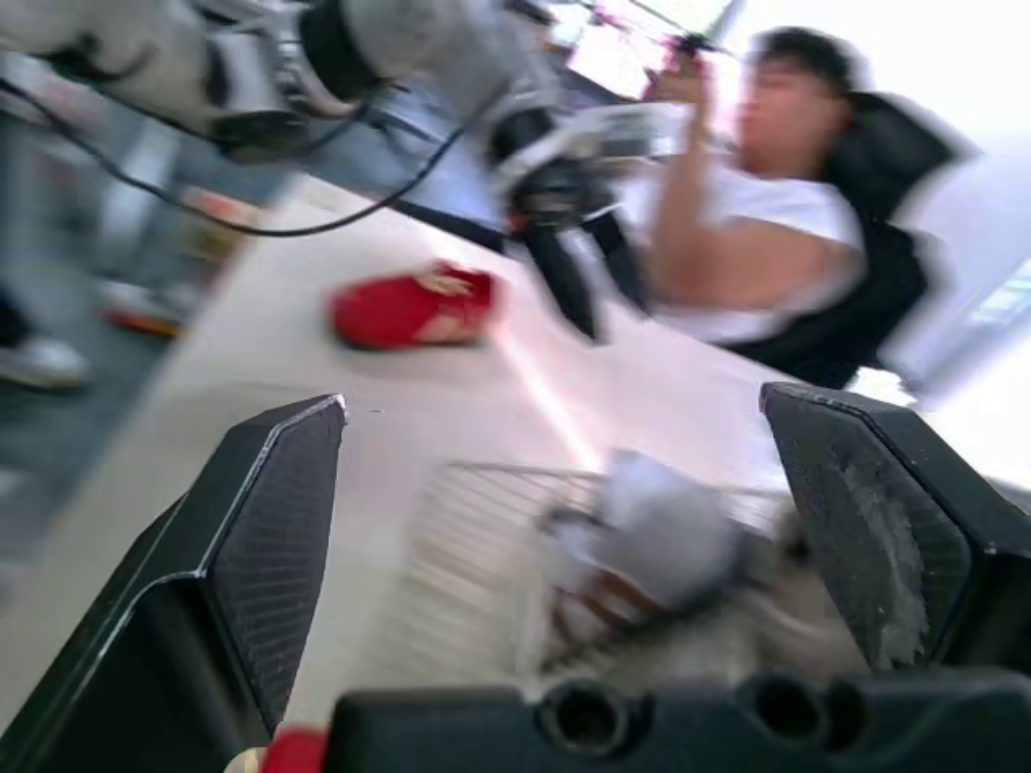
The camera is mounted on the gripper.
the red shoe aperture needed (centimetres)	7
the red shoe length (centimetres)	14
